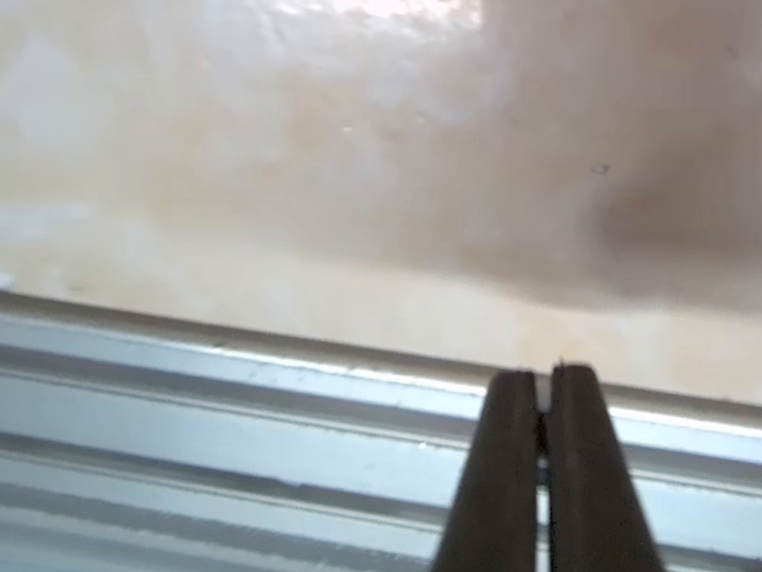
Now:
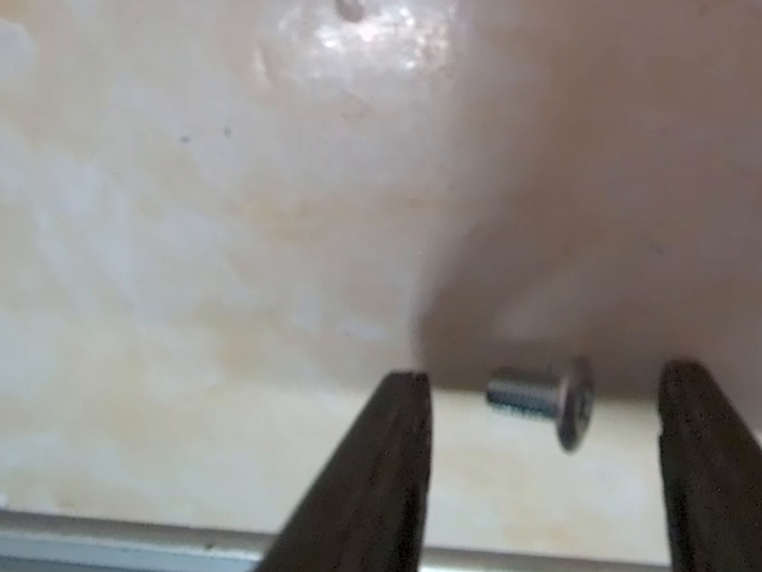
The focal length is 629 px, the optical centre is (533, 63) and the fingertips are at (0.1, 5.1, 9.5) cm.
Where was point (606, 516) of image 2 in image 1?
[622, 333]
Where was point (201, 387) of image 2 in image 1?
[260, 162]
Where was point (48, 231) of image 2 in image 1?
out of view
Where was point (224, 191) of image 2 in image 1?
out of view
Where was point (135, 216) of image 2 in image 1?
out of view
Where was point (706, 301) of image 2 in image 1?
out of view
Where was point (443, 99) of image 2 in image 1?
out of view
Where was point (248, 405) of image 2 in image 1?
[302, 187]
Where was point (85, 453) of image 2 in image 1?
[114, 230]
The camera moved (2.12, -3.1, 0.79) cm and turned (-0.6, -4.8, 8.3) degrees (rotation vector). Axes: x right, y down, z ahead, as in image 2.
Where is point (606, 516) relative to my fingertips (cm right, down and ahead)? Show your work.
Same point in image 1: (622, 333)
Lens distortion: small
Corrected for the turn = (622, 333) rotated by (0.6, 4.8, -8.3) degrees = (714, 310)
Disparity in y = 310 - 516 = -206 px
Pixels from centre = 310 - 63 = 247 px
Depth = (focal length · move down - pixels from centre · move ahead) / disparity = (629 · (-3.1) - 247 · 0.79) / (-206) = (-1949.9 - 195.13) / (-206) = -2145.03 / (-206) = 10.4 cm
Right of the camera ≈ 1.2 cm
Down from the camera ≈ 7.0 cm
Offset = (right, down, depth) - fingertips = (1.2, 7.0, 10.4) - (0.1, 5.1, 9.5) = (1.1, 1.9, 0.9) cm
Would the fingertips close on that exact spot? no
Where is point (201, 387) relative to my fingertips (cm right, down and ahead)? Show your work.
Same point in image 1: (260, 162)
Lens distortion: small
Corrected for the turn = (260, 162) rotated by (0.6, 4.8, -8.3) degrees = (337, 186)
Disparity in y = 186 - 387 = -201 px
Pixels from centre = 186 - 63 = 123 px
Depth = (focal length · move down - pixels from centre · move ahead) / disparity = (629 · (-3.1) - 123 · 0.79) / (-201) = (-1949.9 - 97.17) / (-201) = -2047.07 / (-201) = 10.2 cm
Right of the camera ≈ -5.4 cm
Down from the camera ≈ 4.9 cm
Offset = (right, down, depth) - fingertips = (-5.4, 4.9, 10.2) - (0.1, 5.1, 9.5) = (-5.5, -0.2, 0.7) cm
Would the fingertips close on that exact spot? no
